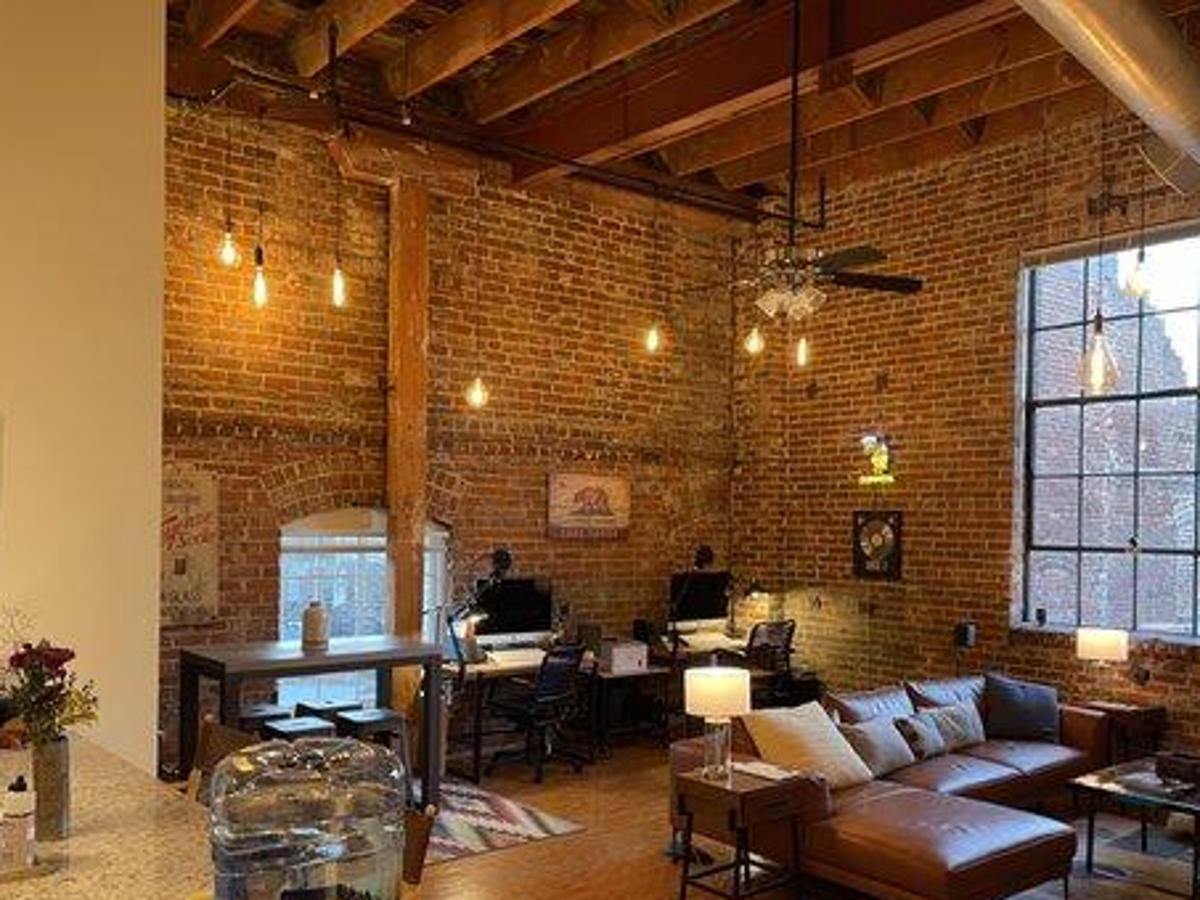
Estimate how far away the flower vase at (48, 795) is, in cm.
241.6
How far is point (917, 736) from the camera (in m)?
5.859
